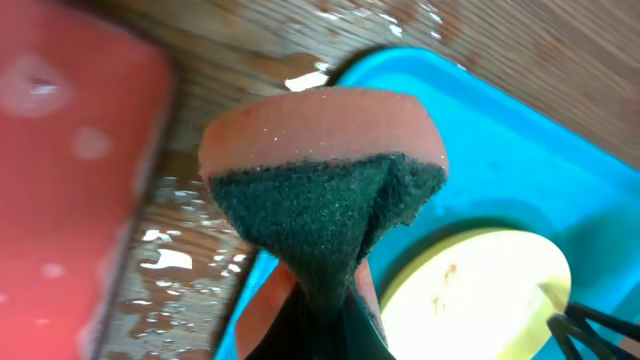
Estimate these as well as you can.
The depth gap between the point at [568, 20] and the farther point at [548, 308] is 8.0 centimetres.
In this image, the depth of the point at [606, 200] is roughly 28.7 centimetres.
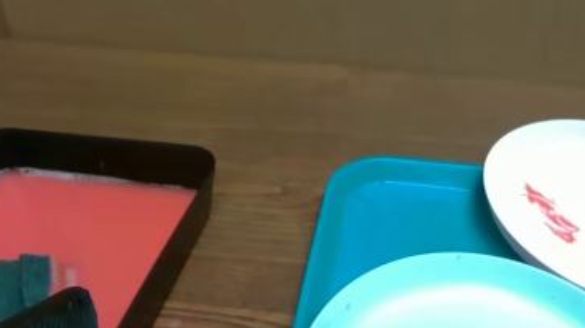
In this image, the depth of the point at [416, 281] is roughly 30.1 centimetres.
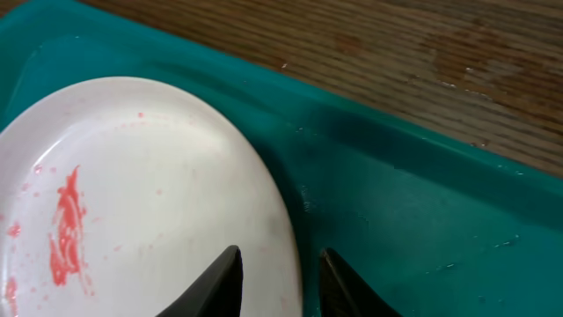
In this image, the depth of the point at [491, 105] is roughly 12.2 centimetres.
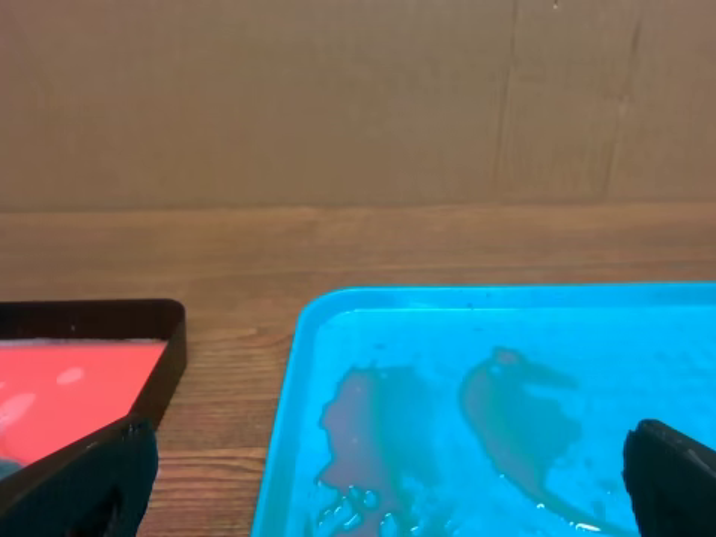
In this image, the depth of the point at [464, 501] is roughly 25.5 centimetres.
